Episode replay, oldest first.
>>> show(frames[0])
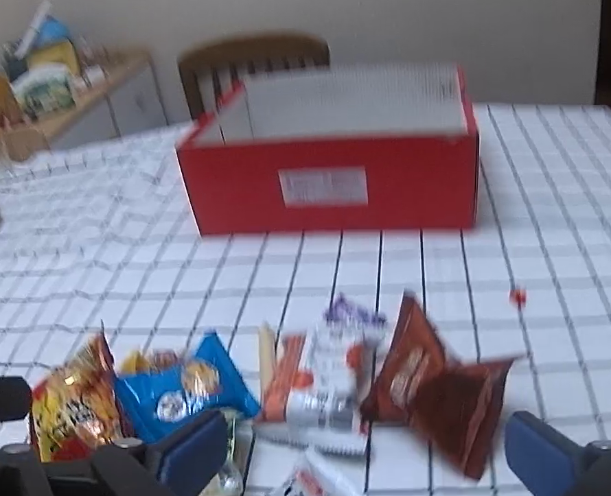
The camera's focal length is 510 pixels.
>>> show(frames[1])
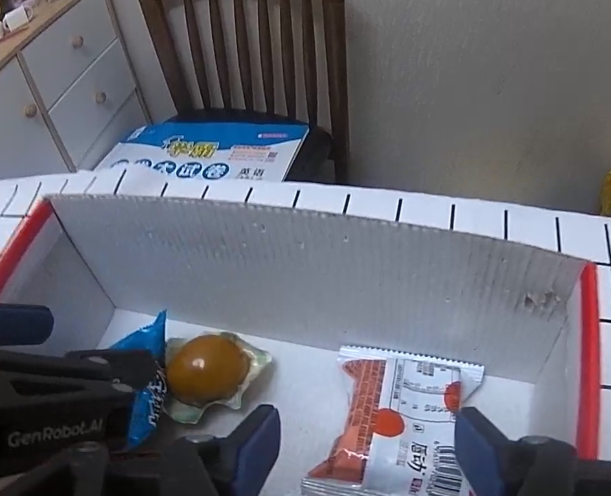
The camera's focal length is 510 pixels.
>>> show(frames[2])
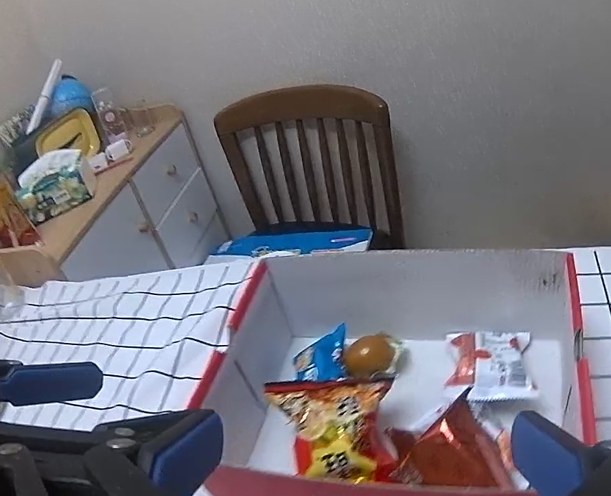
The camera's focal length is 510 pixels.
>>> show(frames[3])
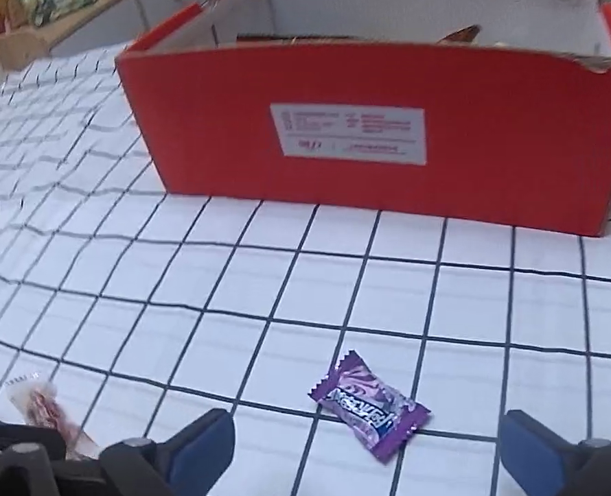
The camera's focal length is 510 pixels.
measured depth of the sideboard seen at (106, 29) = 82.6 centimetres
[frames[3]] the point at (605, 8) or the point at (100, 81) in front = the point at (605, 8)
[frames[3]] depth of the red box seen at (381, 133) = 24.6 centimetres
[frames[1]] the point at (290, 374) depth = 27.8 centimetres
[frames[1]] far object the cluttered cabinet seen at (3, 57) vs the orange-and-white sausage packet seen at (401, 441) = the cluttered cabinet
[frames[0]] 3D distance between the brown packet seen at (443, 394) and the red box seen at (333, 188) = 24.2 centimetres
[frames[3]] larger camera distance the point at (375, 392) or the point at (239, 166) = the point at (239, 166)
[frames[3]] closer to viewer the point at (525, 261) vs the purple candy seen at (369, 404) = the purple candy seen at (369, 404)
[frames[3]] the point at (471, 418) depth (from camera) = 18.9 centimetres
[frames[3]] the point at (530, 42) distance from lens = 36.3 centimetres
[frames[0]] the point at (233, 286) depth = 45.2 centimetres
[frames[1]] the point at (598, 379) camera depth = 14.8 centimetres
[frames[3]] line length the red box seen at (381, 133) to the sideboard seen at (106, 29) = 78.8 centimetres
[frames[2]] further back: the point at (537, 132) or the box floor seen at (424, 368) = the point at (537, 132)
